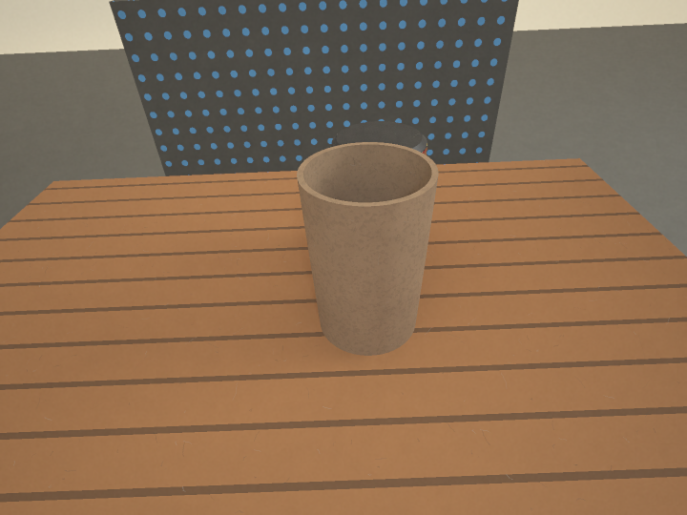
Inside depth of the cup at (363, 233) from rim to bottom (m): 0.121 meters
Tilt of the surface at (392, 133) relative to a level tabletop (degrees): 0°
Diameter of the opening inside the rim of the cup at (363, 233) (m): 0.075 meters
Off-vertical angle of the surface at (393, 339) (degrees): 2°
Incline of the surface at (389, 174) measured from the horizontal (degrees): 88°
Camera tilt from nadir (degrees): 52°
